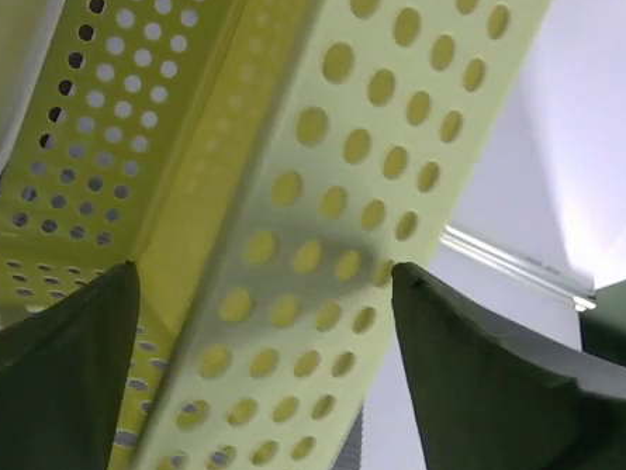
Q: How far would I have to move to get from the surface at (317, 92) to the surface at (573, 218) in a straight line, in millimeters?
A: ~858 mm.
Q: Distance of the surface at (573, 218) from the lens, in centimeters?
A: ~87.3 cm.
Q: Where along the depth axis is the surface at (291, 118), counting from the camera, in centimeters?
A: ~11.3 cm.
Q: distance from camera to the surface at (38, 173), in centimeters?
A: ~23.1 cm.
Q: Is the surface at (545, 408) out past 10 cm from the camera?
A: No.
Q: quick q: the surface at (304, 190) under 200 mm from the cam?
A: Yes.
